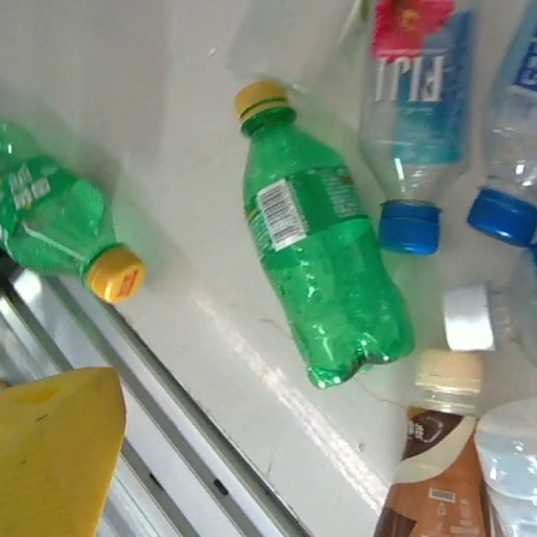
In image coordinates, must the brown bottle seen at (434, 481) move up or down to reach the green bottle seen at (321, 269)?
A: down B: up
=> B
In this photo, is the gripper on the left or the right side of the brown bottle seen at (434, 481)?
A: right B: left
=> B
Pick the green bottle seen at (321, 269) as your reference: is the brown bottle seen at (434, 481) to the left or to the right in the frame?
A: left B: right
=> B
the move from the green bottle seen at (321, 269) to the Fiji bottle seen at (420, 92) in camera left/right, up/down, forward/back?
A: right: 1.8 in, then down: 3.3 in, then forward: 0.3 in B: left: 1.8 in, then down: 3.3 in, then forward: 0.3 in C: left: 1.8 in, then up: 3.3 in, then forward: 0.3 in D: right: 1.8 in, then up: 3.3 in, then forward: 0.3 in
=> D
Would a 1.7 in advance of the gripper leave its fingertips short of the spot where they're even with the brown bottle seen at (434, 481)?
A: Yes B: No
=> A
